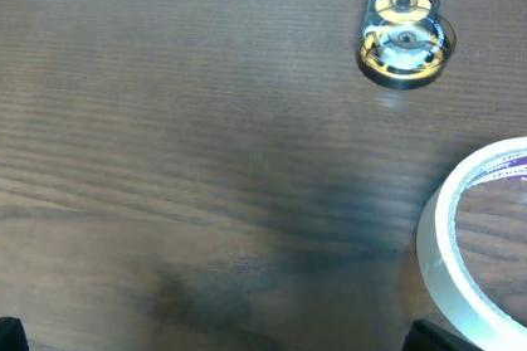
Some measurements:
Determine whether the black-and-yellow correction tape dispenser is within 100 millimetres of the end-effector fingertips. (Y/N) N
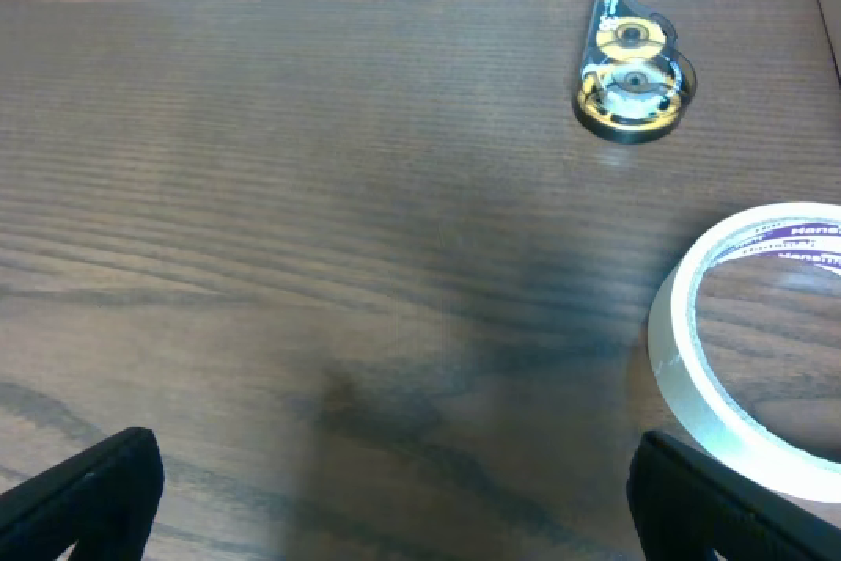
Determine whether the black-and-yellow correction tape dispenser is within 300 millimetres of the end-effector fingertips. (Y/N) Y
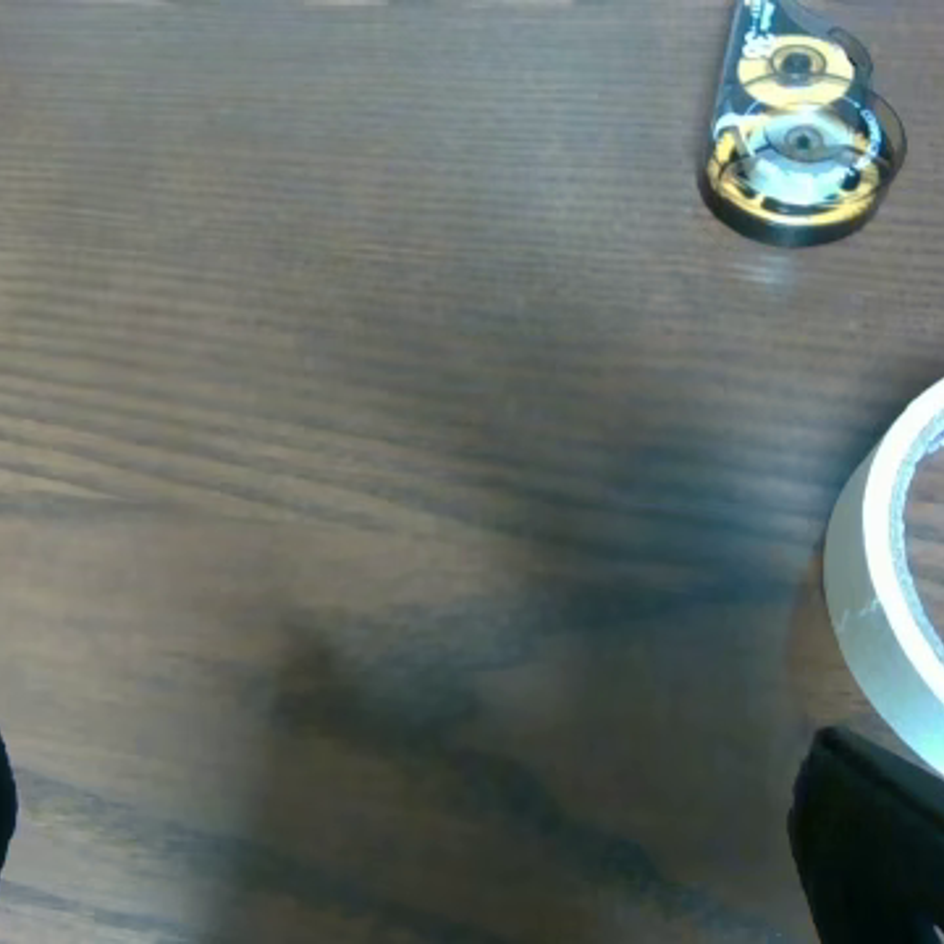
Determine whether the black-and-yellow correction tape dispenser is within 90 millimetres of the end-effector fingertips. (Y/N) N
